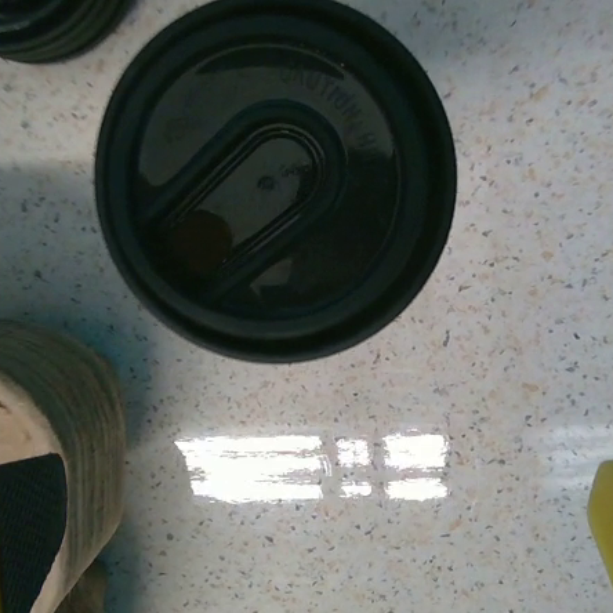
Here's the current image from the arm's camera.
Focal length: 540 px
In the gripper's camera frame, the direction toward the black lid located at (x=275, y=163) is up.
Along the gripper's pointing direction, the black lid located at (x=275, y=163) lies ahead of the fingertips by 5.3 cm.
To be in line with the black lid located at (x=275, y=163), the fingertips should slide 1.0 cm to the left.
